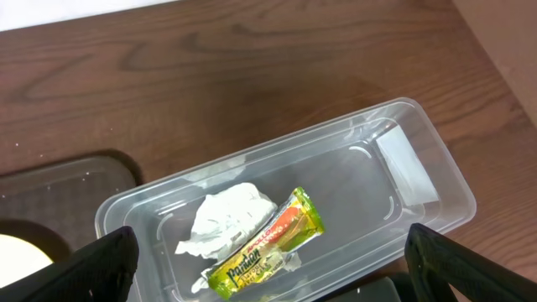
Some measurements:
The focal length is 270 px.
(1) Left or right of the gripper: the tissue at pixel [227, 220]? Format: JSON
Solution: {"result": "left"}
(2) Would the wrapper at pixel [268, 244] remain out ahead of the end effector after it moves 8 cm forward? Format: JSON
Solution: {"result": true}
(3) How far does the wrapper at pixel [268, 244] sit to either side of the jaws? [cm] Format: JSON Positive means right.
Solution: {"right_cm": 0.2}
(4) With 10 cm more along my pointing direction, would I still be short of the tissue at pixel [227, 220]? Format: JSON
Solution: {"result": true}
